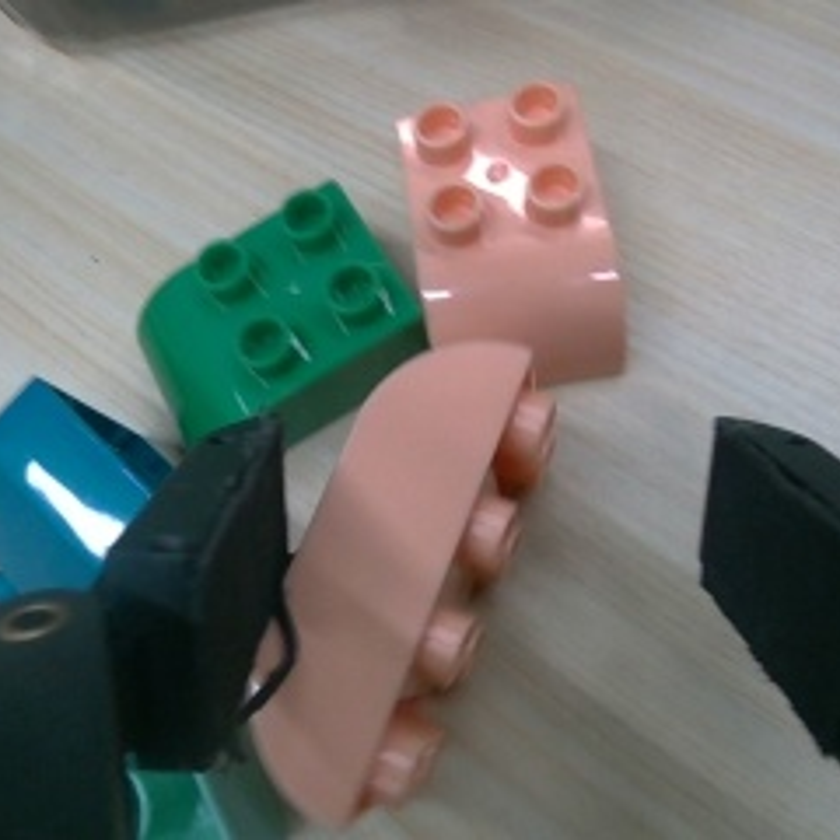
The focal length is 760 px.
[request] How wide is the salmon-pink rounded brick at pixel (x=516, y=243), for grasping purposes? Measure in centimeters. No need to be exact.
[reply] 3 cm
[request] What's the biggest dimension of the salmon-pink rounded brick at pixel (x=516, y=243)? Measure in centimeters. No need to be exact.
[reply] 5 cm
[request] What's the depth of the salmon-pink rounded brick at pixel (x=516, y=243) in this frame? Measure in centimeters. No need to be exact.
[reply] 12 cm
